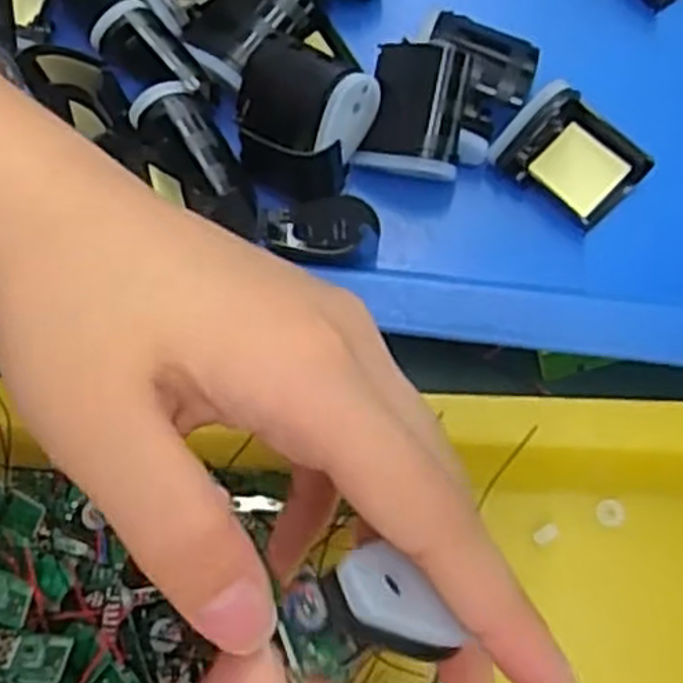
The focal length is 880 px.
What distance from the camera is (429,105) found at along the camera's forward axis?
0.903 ft

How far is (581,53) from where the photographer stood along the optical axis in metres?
0.313

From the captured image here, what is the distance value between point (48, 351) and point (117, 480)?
2.7cm

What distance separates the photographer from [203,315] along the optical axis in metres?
0.165

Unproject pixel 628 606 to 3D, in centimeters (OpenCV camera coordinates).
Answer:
(8.3, 7.6, 27.3)

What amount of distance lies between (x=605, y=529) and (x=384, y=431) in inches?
5.29

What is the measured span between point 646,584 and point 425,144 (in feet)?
0.480

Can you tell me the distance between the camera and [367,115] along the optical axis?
0.919ft

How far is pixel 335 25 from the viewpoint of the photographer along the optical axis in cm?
30.7

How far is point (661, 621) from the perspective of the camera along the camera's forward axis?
0.895 ft

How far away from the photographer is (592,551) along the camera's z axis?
27.4 centimetres

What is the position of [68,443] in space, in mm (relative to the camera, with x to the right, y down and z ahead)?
(-49, 18, 159)

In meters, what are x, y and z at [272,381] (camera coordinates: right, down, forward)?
(-0.013, 0.007, 0.162)

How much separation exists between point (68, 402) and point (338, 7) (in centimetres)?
20.3

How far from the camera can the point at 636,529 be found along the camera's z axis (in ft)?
0.902

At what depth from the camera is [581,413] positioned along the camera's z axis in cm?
25.6

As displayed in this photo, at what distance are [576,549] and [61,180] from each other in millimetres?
183

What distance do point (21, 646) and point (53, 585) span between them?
0.020 m
